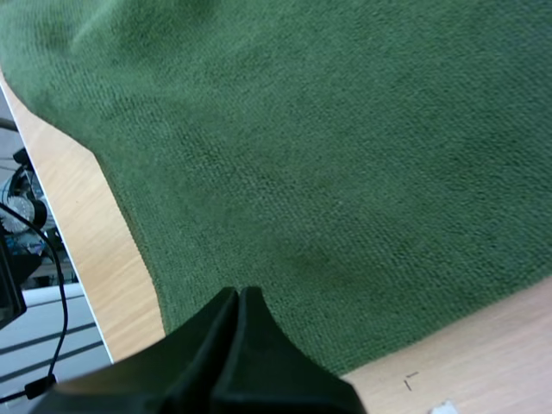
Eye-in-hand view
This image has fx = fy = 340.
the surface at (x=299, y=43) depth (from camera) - 16.1 cm.
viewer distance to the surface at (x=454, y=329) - 13.3 cm.
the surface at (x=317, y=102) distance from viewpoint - 15.7 cm.
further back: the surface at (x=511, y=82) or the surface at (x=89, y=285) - The surface at (x=89, y=285).
